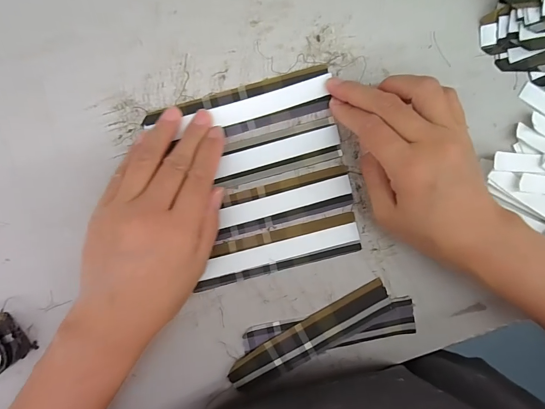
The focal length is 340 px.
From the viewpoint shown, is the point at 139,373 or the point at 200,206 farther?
the point at 139,373

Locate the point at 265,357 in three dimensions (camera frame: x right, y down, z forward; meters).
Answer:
(-0.006, 0.123, 0.276)

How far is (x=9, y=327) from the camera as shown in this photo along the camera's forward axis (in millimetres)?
251

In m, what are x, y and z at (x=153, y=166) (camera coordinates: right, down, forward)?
(-0.077, -0.024, 0.221)

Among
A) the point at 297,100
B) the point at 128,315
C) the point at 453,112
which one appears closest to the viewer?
the point at 128,315

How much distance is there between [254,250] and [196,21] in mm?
173

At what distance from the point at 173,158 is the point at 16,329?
0.18m

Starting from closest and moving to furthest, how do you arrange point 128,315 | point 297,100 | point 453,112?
point 128,315, point 453,112, point 297,100

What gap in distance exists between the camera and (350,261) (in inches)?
10.93

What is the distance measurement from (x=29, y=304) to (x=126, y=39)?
20.8 cm

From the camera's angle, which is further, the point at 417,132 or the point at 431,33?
the point at 431,33

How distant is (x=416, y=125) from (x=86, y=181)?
0.23 metres

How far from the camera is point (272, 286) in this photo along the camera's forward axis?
0.27 meters

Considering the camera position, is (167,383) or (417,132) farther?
(167,383)

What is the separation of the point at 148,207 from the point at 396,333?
0.730 feet

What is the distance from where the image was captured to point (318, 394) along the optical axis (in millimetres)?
242

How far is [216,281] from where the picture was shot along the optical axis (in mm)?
268

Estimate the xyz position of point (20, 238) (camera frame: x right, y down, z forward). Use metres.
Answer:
(-0.185, 0.025, 0.252)

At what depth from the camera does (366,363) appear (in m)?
0.28

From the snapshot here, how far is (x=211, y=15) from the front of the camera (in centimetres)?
24.4

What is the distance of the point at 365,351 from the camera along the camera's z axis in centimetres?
28.4

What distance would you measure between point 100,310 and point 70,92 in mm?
151

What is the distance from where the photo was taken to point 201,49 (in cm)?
24.7
